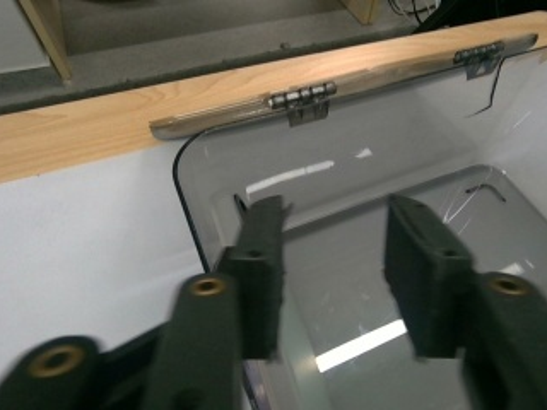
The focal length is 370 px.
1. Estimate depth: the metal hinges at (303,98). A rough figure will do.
about 6 inches
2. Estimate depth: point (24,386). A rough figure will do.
about 2 inches
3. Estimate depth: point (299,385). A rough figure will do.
about 7 inches
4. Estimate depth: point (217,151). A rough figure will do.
about 6 inches
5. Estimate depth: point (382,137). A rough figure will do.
about 8 inches
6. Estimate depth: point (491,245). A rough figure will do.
about 9 inches
